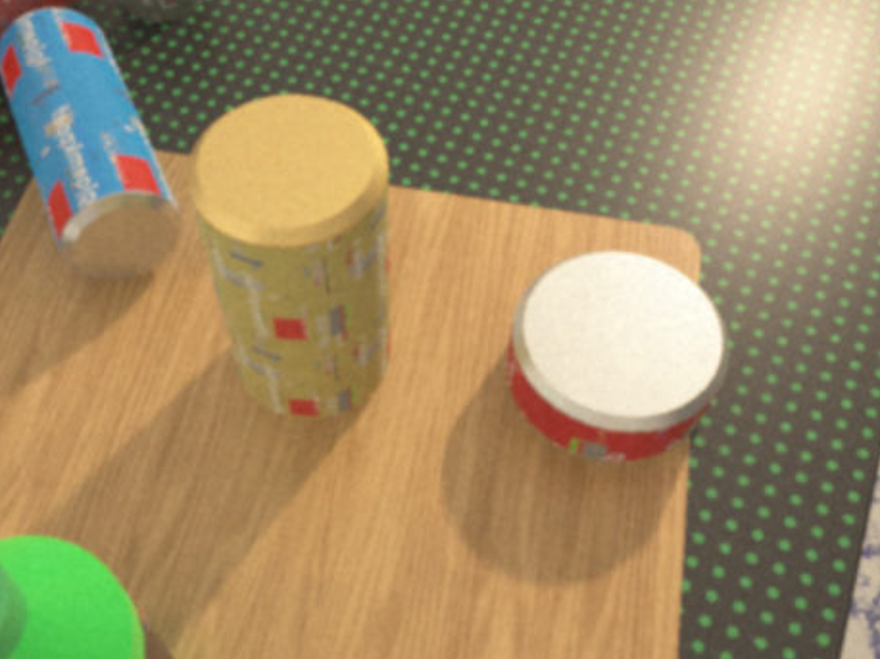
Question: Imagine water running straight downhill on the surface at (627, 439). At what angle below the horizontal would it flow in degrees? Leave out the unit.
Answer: 89

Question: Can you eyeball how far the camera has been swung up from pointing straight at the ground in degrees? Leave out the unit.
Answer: 34

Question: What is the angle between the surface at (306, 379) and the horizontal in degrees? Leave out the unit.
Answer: 90

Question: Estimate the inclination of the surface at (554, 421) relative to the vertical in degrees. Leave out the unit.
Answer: 0

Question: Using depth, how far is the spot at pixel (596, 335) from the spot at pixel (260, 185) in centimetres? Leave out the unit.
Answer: 15.0

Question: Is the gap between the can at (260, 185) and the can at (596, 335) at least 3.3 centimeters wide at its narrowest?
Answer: yes

